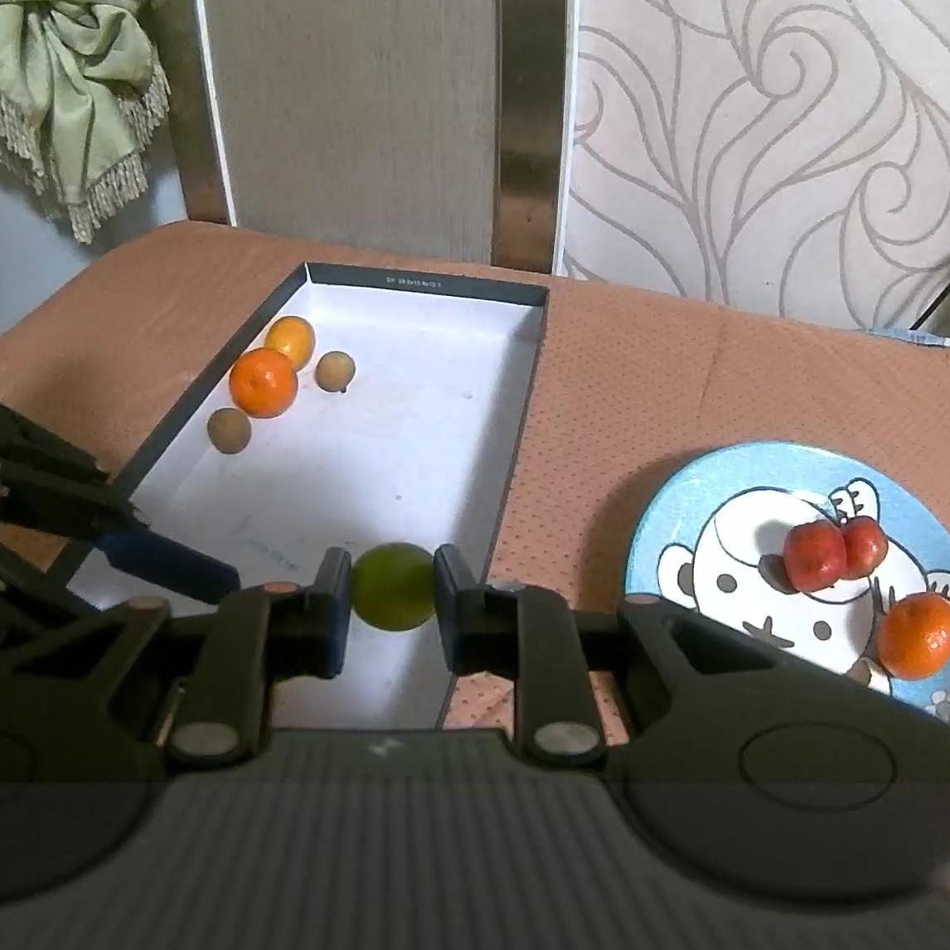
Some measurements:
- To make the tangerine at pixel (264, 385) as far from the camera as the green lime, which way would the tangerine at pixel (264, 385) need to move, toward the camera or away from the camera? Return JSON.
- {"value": "toward the camera"}
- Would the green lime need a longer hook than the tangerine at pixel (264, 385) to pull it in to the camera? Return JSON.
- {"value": "no"}
